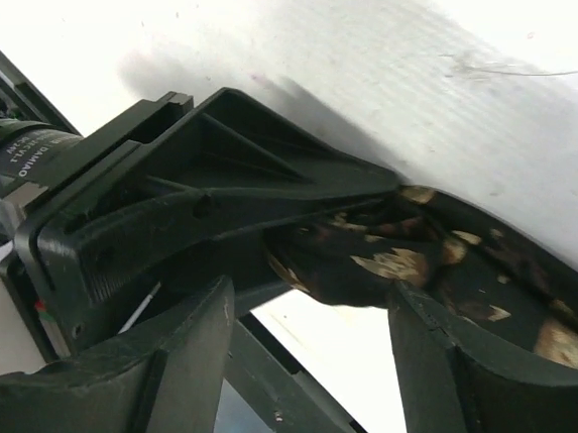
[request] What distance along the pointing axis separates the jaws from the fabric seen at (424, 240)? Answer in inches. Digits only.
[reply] 1.0
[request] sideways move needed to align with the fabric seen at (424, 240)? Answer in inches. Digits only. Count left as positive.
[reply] -1.8
